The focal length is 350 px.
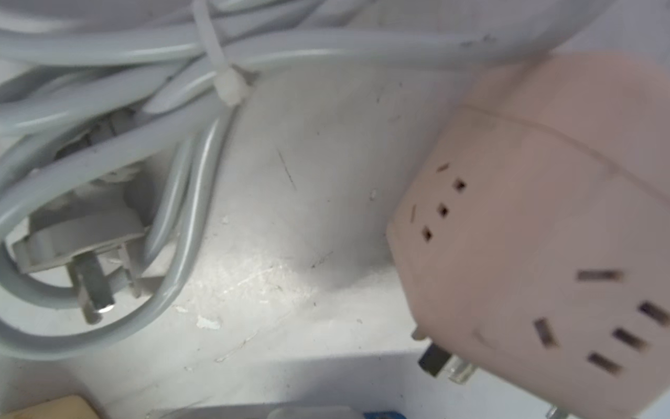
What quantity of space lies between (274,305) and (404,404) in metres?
0.071

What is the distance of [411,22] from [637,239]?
72 millimetres

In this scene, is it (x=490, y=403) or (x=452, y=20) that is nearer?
(x=452, y=20)

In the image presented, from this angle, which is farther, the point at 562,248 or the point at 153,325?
the point at 153,325

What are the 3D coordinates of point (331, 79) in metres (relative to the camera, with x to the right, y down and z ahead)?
(-0.002, -0.035, 0.107)

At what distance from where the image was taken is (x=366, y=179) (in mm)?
117

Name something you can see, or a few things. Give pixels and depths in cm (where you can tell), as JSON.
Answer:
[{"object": "grey tied cable", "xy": [144, 55]}, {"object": "pink adapter", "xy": [580, 236], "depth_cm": 6.5}]

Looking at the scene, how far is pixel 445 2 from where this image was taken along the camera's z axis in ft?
0.333

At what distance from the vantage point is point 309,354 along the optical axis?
140 millimetres

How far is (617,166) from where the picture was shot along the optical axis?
6.4 centimetres

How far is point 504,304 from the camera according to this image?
6.8cm

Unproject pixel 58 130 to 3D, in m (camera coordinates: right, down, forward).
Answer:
(-0.073, -0.019, 0.091)

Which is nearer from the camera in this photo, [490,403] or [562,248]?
[562,248]

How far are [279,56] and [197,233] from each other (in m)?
0.063

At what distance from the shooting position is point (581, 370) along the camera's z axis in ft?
0.228

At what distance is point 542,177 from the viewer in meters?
0.068

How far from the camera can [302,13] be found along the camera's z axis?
8.9 centimetres

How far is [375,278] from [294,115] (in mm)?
60
